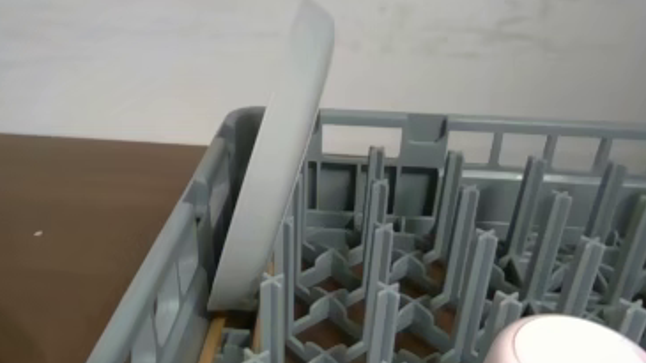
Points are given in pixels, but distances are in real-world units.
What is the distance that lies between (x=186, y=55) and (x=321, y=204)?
0.243 metres

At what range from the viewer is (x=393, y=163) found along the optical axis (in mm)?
467

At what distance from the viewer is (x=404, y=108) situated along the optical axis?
2.044ft

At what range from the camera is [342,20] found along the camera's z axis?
588 mm

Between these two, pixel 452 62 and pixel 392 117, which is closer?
pixel 392 117

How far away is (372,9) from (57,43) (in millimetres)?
338

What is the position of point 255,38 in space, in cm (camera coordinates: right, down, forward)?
(-7.0, -14.7, 59.7)

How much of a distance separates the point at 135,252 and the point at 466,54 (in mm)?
377

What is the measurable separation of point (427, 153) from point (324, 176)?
0.275 feet

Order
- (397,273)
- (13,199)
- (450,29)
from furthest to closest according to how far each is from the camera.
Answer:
(450,29) > (13,199) > (397,273)

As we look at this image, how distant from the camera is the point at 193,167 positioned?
59.5 centimetres

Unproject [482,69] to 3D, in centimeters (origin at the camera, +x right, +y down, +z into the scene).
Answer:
(16.0, -11.2, 60.5)

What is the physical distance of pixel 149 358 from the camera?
247 millimetres

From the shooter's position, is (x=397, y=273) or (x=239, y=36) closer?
(x=397, y=273)

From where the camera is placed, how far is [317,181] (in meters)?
0.477

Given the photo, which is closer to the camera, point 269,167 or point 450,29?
point 269,167

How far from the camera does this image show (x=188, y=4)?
0.586 m

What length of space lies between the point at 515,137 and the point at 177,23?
361 mm

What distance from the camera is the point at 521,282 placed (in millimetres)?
413

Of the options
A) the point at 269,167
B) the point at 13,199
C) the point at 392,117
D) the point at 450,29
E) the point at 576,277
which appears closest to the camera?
the point at 269,167

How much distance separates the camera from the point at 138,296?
23.6 cm

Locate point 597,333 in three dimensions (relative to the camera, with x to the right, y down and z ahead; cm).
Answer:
(9.9, 5.6, 21.5)

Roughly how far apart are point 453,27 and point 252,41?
0.664ft
